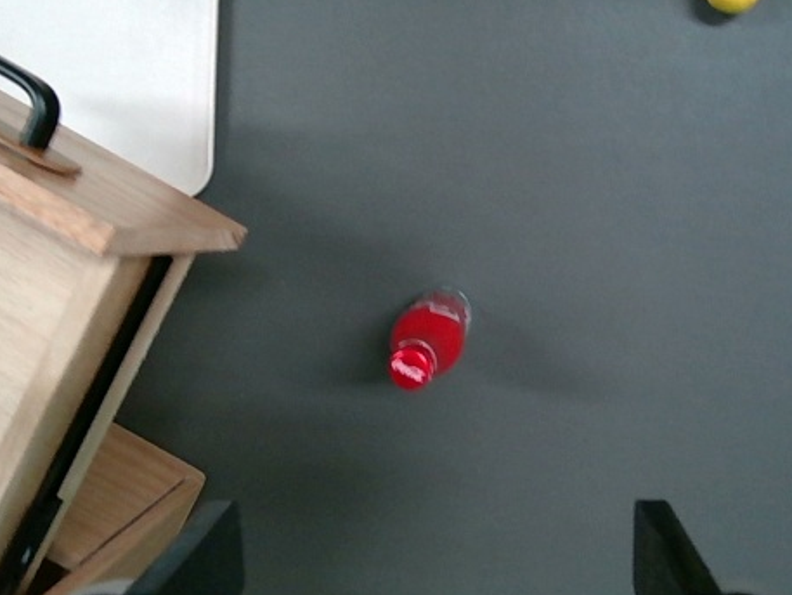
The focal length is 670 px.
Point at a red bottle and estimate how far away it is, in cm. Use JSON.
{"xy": [427, 342], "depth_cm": 45.0}
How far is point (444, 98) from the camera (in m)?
0.58
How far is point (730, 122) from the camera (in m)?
0.57
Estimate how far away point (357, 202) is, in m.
0.59
